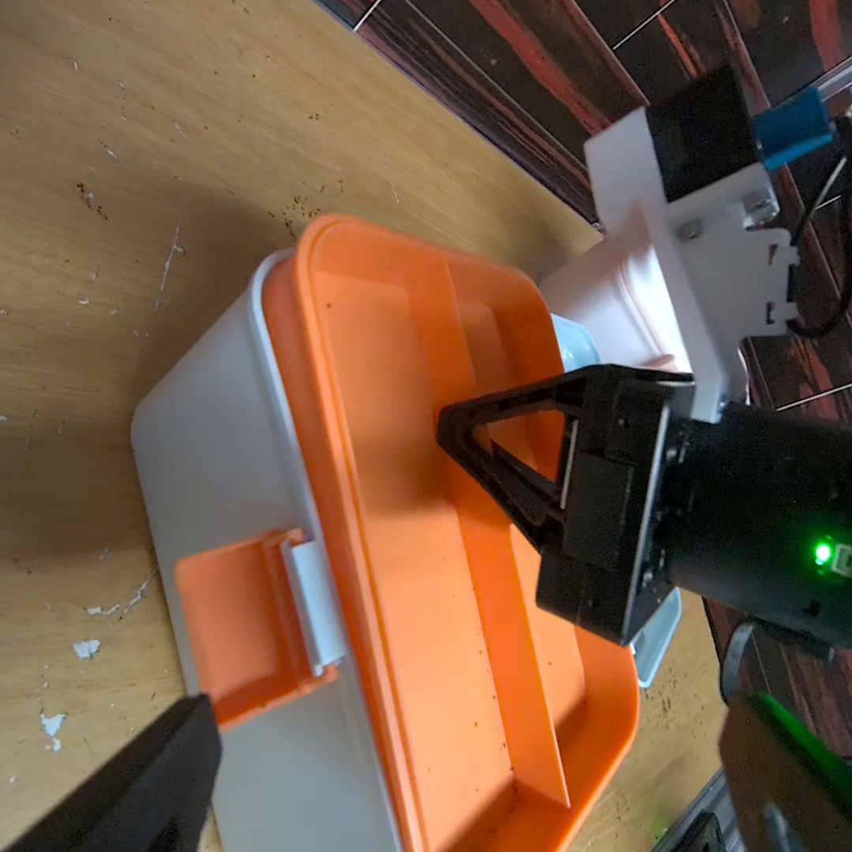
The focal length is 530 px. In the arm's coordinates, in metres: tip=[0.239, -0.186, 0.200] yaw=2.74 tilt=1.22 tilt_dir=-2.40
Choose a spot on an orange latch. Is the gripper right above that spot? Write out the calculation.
Orange latch: pixel (252, 622)
Spot straight below the gripper: (88, 748)
Error right in the image ≈ -0.009 m (measured in the arm's xy plane; from this camera angle, the point appears right of the landing spot)
Error up in the image ≈ 0.024 m
Image right, in the arm's axes = (cos(yaw), sin(yaw)) = (cos(2.74), sin(2.74)) = (-0.920, 0.391)
Image up, in the arm's axes = (-sin(yaw), cos(yaw)) = (-0.391, -0.920)
Move = error right × image right + error up × image up = -0.009 × (-0.920, 0.391) + 0.024 × (-0.391, -0.920) = (-0.001, -0.026) m
Goal = tip + move = (0.239, -0.186) + (-0.001, -0.026) = (0.238, -0.212) m
Length of the move = √((-0.001)² + (-0.026)²) = 0.026 m
Lined up (within 0.02 m)? 0.026 ≥ 0.02, so no
